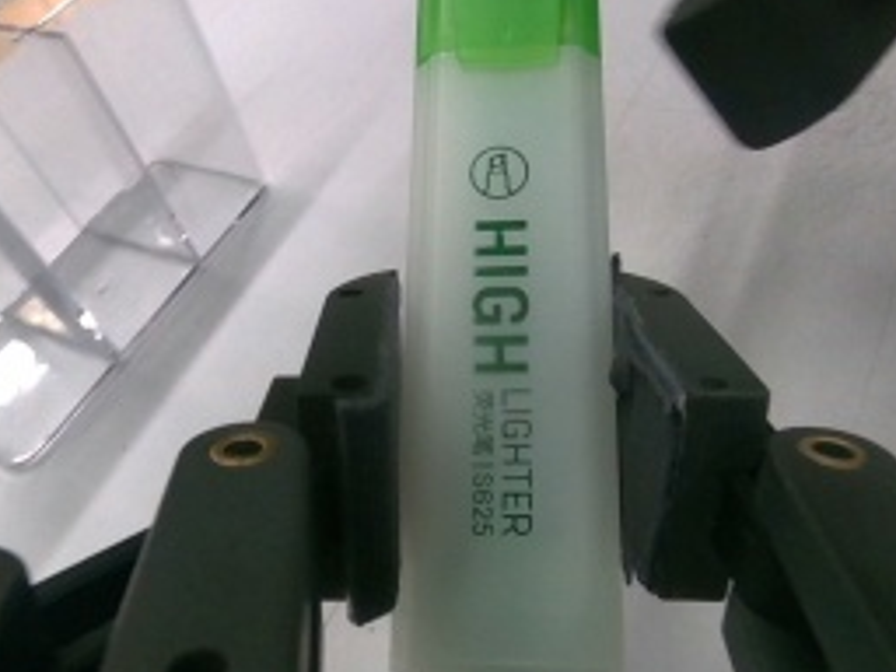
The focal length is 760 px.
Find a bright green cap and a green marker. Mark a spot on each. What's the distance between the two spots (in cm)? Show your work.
Bright green cap: pixel (502, 29), depth ≈ 8.6 cm
Green marker: pixel (509, 603), depth ≈ 7.6 cm
Gap across the image ≈ 6.2 cm
Depth gap = 8.6 − 7.6 = 1.0 cm
Total distance = √(gap across the image² + depth gap²) = √(6.2² + 1.0²) = 6.3 cm
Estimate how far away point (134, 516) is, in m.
0.199
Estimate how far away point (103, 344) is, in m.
0.223
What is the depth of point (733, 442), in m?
0.075
